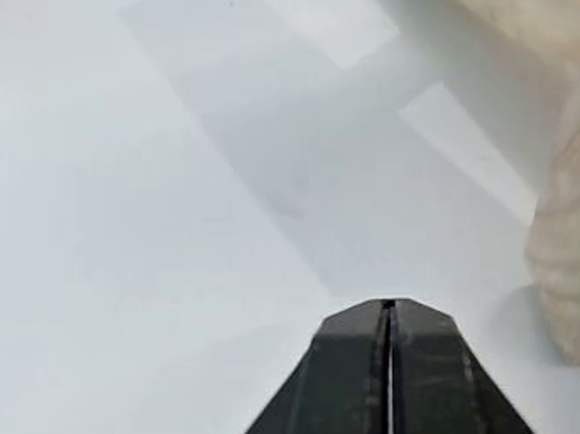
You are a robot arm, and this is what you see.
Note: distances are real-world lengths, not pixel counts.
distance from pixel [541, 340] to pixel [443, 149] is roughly 6cm
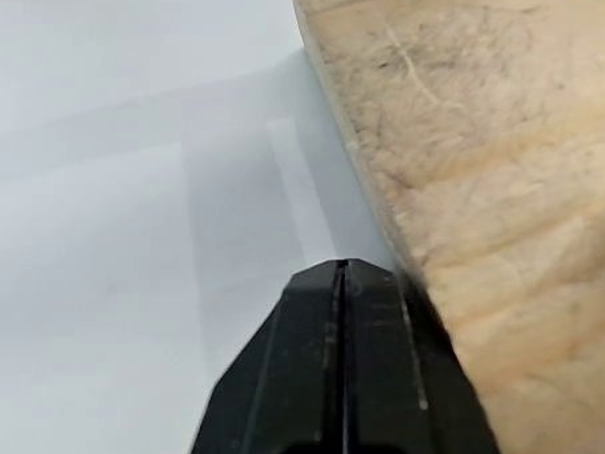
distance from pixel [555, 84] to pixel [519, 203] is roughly 3cm
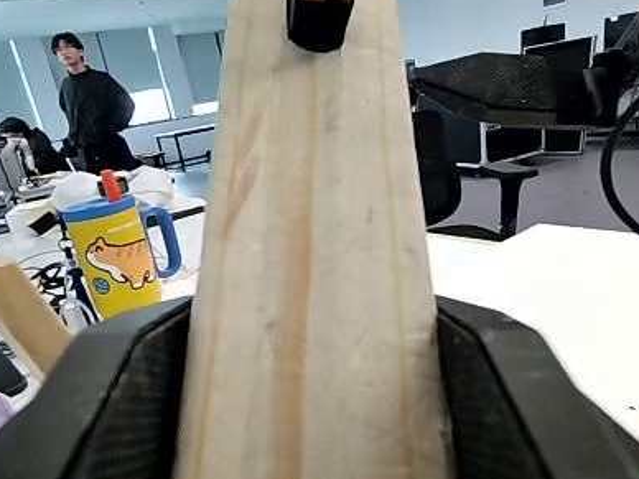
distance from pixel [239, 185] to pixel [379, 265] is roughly 3cm
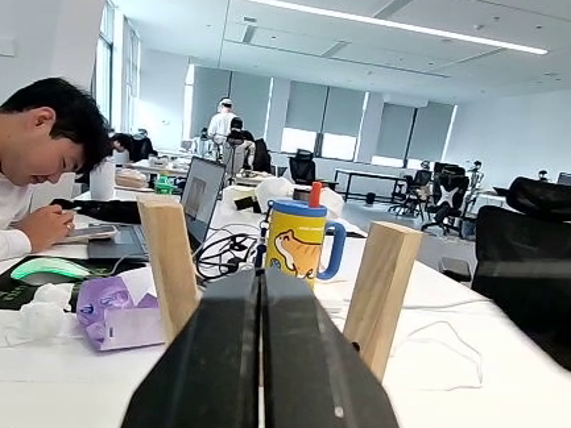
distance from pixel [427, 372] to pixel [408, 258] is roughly 36cm
